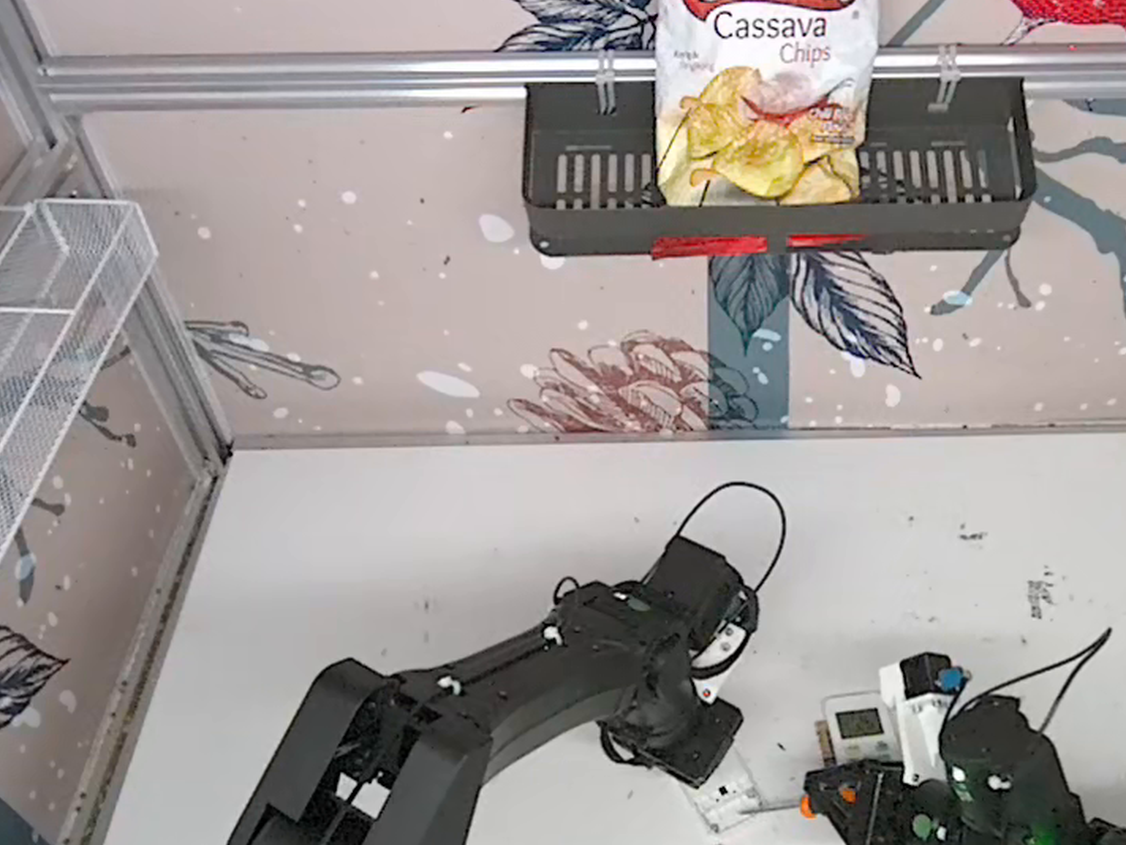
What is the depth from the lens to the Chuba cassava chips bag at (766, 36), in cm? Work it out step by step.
Opposite edges: (658, 36), (875, 36)
Real size ≈ 16.4 cm
Size in pixels = 875 - 658 = 217 px
Focal length ≈ 1150 px
Depth = focal length × real size / size in pixels = 1150 × 16.4 / 217 = 86.9 cm
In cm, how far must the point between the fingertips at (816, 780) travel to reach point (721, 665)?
12.4
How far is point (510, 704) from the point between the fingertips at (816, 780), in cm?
37.5
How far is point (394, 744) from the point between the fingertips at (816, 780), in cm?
40.9
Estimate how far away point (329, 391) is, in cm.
123.7
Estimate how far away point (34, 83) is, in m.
0.930
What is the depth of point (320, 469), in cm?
125.8
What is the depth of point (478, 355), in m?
1.206
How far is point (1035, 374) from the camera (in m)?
1.228
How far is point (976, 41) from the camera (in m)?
0.962
